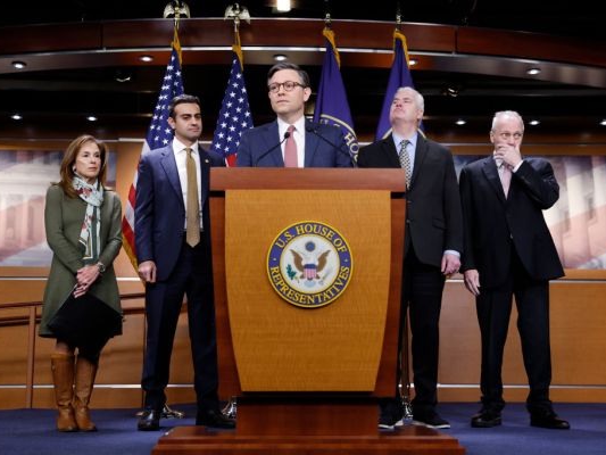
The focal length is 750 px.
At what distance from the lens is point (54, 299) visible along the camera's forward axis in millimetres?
3649

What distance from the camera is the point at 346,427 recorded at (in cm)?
256

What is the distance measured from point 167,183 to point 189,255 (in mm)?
374

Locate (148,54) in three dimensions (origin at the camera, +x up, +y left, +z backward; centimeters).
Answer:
(122, 109, -526)

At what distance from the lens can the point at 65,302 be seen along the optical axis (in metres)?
3.61

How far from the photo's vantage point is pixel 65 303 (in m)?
3.61

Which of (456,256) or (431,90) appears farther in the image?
(431,90)

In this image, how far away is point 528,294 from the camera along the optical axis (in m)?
3.82

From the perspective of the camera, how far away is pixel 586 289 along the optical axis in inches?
243

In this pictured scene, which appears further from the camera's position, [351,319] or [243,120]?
[243,120]

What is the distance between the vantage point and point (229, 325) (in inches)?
99.3

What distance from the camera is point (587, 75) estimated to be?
5.52m

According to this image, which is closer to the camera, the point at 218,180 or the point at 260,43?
the point at 218,180

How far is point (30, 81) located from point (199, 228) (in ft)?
11.6

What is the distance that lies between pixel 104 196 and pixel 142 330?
234 cm

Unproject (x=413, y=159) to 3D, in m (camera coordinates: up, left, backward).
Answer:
(0.33, -0.53, -3.62)

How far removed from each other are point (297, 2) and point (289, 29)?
2.81ft

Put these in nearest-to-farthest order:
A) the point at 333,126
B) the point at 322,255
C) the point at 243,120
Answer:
the point at 322,255
the point at 333,126
the point at 243,120

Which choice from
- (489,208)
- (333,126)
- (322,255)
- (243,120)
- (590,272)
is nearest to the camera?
(322,255)

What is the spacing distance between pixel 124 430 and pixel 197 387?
440 mm

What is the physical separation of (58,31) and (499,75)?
133 inches

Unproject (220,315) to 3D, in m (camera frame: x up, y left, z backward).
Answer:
(-0.30, 0.28, -2.51)

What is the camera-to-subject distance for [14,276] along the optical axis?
6.10 meters
